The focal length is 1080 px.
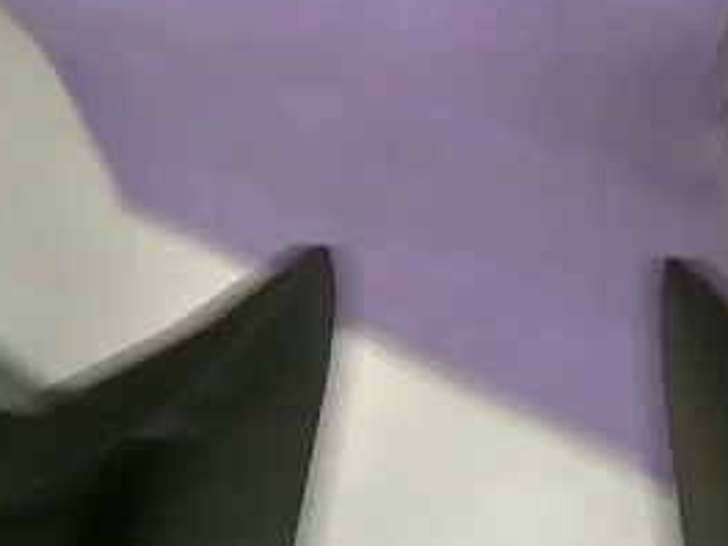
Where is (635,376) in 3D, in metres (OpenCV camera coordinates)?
(0.085, 0.032, 0.333)

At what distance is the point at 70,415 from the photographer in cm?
9.5

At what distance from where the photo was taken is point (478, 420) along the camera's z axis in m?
0.411

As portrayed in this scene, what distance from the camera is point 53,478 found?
7.7 centimetres

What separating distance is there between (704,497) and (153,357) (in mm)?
53

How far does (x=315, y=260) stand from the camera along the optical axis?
14.1 cm

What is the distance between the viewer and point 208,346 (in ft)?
0.364

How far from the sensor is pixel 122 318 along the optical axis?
1.743ft

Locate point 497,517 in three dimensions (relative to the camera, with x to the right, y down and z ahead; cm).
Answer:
(5.4, 9.5, 43.3)

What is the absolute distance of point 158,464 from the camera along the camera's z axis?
0.274 feet

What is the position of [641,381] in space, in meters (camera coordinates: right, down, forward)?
(0.087, 0.034, 0.333)

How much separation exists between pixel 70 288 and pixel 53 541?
49.7 cm

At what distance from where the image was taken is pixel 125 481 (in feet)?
0.255

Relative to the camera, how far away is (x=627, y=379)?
1.102 ft
